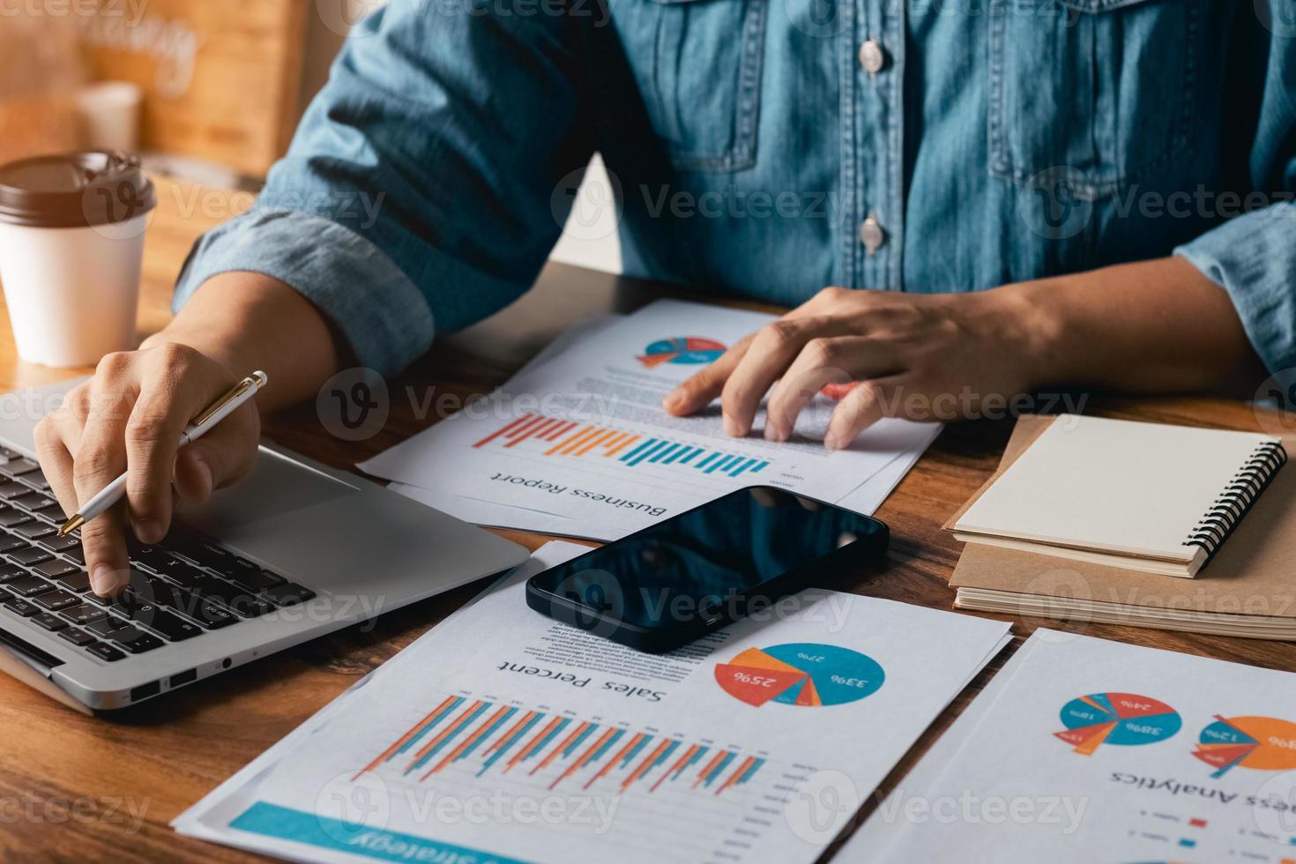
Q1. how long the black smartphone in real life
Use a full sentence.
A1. The object referred to as the black smartphone is roughly 143 millimeters long.

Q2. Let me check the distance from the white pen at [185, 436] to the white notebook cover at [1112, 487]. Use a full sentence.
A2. The actual distance between the white pen at [185, 436] and the white notebook cover at [1112, 487] is close to 388 millimeters.

